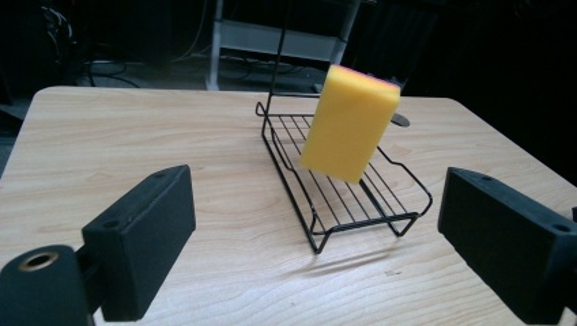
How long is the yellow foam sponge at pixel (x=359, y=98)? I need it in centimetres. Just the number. 10.9
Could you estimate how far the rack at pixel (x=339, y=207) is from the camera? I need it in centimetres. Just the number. 34.5
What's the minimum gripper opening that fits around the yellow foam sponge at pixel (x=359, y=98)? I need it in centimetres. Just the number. 6.7
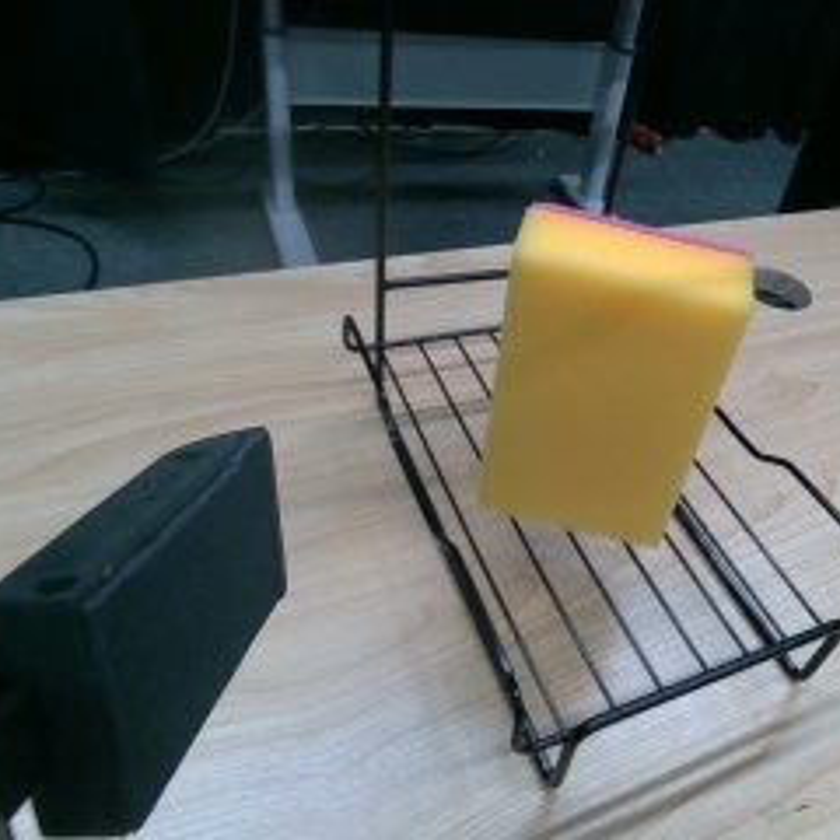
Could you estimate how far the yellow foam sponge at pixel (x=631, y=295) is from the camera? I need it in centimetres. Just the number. 21.1
